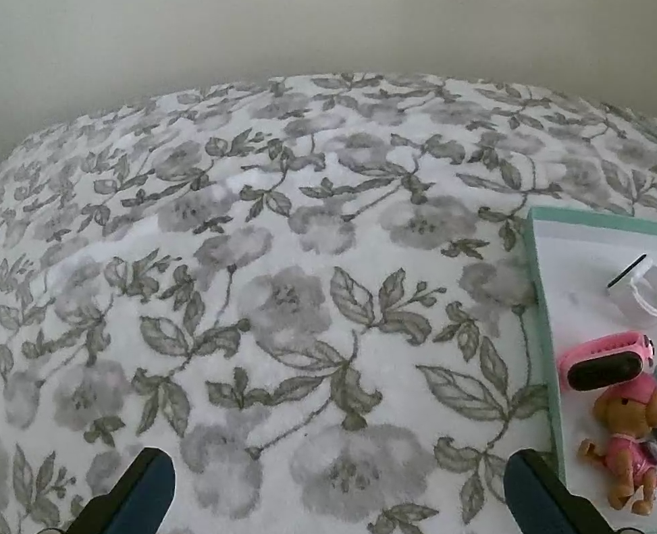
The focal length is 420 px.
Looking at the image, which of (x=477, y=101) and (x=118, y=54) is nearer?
(x=477, y=101)

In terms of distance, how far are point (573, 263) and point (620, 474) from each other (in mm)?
165

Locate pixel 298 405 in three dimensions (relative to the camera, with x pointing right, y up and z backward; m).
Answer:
(-0.018, -0.083, -0.242)

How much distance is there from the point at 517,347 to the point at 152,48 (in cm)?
65.7

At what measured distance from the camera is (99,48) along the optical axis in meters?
0.563

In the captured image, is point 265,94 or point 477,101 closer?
point 477,101

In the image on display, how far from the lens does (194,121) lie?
0.507m

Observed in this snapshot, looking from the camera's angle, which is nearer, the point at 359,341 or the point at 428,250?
the point at 359,341

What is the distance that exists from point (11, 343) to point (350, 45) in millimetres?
547

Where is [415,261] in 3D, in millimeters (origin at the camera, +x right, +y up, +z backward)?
(64, 5, -302)

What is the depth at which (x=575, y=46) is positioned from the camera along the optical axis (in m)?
0.442

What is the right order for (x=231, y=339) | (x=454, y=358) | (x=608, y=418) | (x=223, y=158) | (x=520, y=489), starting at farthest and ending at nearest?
(x=223, y=158) > (x=231, y=339) > (x=454, y=358) > (x=608, y=418) > (x=520, y=489)

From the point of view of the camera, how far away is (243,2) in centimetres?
50.2

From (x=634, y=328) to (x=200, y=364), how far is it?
1.014 feet

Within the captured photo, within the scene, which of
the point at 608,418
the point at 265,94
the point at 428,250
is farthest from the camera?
the point at 265,94

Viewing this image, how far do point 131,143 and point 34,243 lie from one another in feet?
0.614

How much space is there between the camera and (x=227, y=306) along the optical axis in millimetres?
298

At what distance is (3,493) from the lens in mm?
216

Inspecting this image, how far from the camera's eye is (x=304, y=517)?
7.72 inches

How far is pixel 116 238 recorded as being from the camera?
14.43 inches

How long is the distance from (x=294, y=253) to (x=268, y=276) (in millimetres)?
28

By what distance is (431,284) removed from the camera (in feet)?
0.941

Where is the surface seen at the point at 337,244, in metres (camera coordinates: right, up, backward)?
(0.007, 0.018, -0.323)
